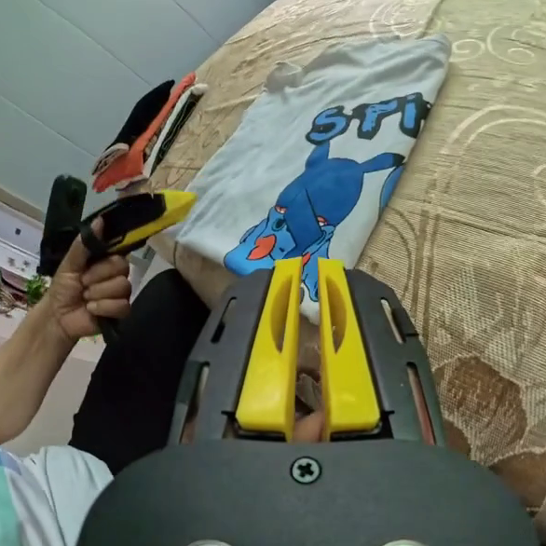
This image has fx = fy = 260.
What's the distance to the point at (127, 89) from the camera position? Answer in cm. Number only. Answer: 166.9
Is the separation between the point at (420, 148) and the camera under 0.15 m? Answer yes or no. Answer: No.
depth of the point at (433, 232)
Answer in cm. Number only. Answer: 26.2
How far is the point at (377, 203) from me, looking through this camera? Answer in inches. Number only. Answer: 12.0
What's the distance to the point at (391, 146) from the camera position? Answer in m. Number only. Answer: 0.313
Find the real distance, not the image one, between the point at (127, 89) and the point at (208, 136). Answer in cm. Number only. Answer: 176.4
